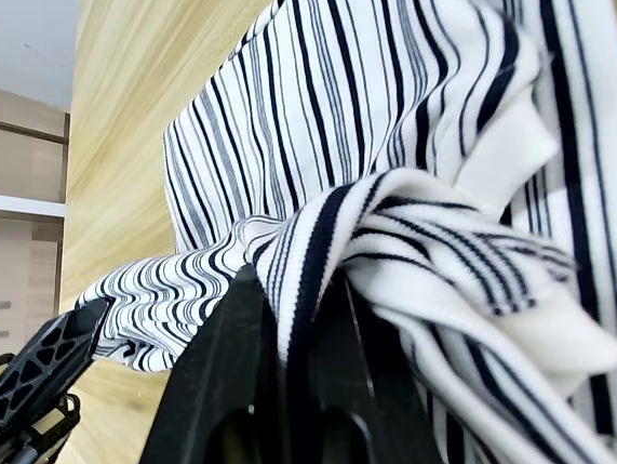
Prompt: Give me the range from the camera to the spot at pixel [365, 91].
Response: Looks like 14.4 cm.

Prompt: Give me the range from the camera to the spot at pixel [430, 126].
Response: Looks like 11.5 cm.

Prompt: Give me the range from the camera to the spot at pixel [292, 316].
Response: Looks like 6.0 cm.

